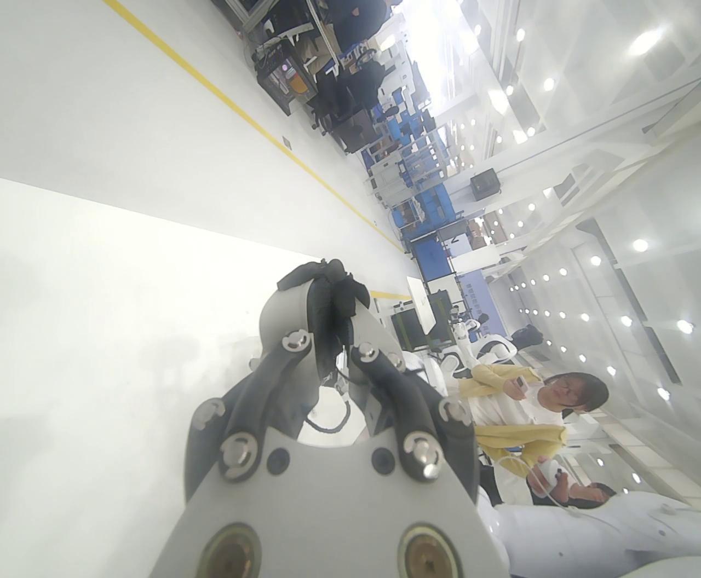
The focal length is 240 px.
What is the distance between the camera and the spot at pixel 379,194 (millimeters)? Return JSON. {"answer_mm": 5685}
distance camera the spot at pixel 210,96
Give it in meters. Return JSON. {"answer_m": 1.800}
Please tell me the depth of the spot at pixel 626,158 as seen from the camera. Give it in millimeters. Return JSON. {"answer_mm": 4818}
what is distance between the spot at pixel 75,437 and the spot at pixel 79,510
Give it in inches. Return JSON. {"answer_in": 2.8}
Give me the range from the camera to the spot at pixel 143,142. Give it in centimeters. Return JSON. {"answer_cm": 122.2}
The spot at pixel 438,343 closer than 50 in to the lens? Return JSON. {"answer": false}
